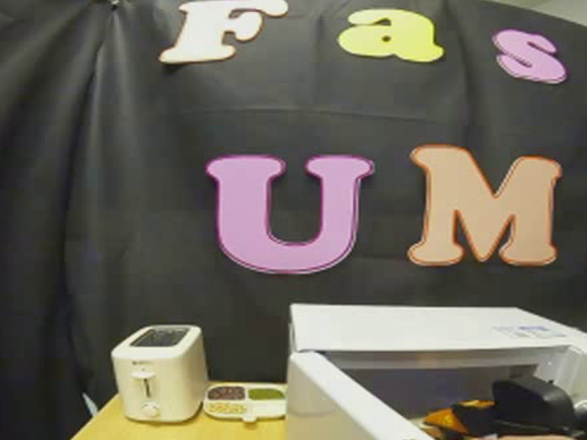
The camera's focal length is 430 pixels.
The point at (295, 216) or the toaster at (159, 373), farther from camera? the point at (295, 216)
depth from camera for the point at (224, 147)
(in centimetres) 80.4 centimetres
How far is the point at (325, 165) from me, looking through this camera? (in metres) 0.811 metres
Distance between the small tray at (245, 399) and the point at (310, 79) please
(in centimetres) 72.6 centimetres
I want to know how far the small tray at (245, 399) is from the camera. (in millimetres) 727 millimetres
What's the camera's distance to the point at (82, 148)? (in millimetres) 784 millimetres
